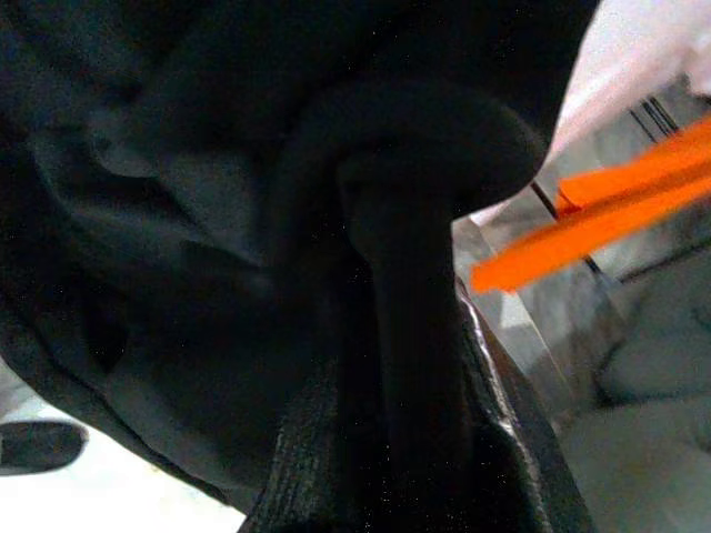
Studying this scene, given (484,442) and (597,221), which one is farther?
(597,221)

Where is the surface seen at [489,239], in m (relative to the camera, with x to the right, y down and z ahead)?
(0.298, -0.061, 1.021)

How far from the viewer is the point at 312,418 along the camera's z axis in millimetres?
62

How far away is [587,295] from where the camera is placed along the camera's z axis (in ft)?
3.519

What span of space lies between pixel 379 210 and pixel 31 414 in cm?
75.5

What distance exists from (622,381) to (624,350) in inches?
2.85

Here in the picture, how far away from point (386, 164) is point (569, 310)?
1099 millimetres

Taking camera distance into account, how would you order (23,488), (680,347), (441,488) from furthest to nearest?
1. (680,347)
2. (23,488)
3. (441,488)

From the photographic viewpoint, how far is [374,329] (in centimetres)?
7.0

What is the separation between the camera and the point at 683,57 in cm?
56.7

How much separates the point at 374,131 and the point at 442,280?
0.022 metres

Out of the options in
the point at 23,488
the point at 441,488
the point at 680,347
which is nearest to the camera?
the point at 441,488

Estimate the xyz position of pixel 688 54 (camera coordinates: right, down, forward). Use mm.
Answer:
(420, -272, 566)

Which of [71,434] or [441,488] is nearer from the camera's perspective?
[441,488]

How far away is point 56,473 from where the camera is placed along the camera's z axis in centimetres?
59.6

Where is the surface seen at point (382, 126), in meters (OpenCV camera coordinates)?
(0.003, -0.019, 0.061)

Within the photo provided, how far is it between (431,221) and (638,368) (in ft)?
3.231

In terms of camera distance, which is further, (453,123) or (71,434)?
(71,434)

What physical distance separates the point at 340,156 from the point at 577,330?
1098mm

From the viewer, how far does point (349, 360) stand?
0.066 meters

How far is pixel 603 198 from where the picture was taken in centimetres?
58.9

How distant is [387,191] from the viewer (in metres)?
0.059

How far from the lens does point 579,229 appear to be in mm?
632
